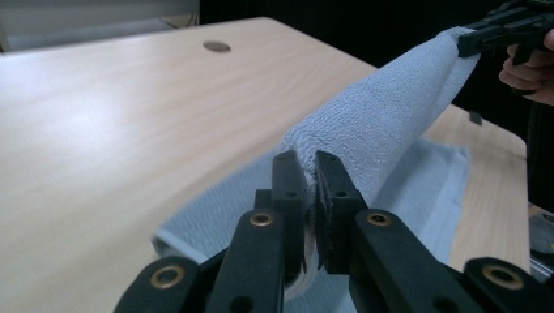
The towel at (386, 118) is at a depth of 7.6in.
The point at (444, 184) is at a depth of 13.5in.
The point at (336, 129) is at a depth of 6.4in.
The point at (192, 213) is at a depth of 9.3in.
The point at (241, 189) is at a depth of 10.5in.
